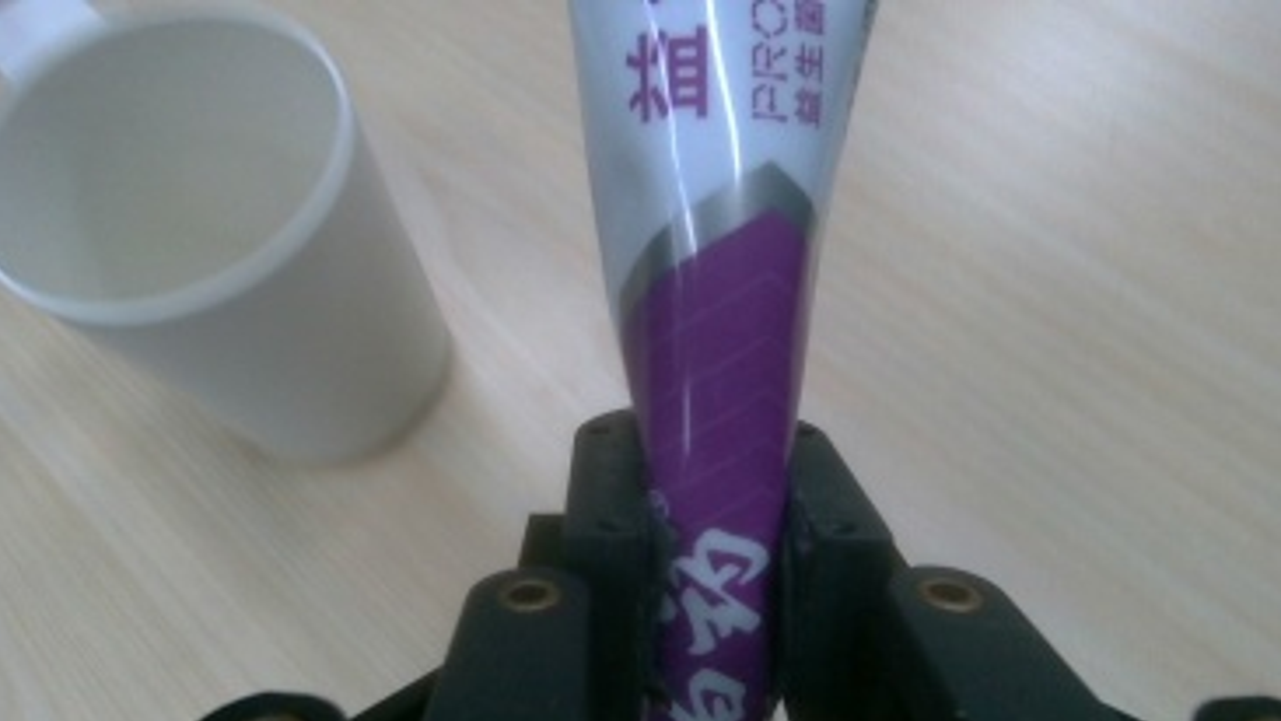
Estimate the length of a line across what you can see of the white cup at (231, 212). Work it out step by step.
Actual size ≈ 7.4 cm
Edges: (137, 363), (329, 58)
Size in the image = √((329 - 137)² + (363 - 58)²) = 360 px
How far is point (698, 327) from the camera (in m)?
0.078
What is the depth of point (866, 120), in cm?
26.8
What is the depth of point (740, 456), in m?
0.079
